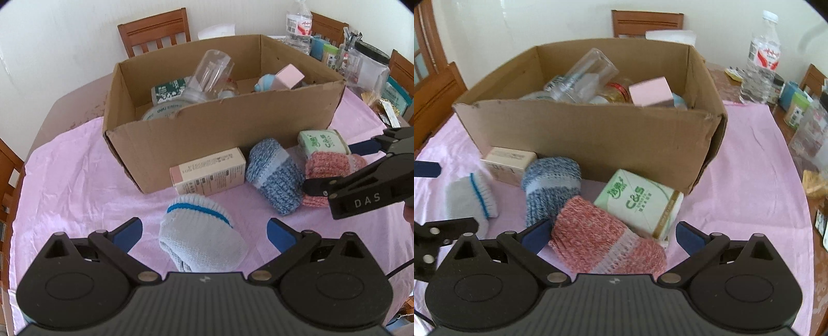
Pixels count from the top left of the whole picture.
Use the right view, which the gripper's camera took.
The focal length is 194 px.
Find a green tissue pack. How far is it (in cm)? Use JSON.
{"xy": [639, 200], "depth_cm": 15.3}
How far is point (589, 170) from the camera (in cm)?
19.8
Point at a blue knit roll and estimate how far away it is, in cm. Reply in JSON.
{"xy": [551, 186], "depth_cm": 16.4}
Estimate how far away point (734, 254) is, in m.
0.08
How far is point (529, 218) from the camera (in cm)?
16.2
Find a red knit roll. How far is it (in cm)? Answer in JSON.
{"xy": [600, 240], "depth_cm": 12.2}
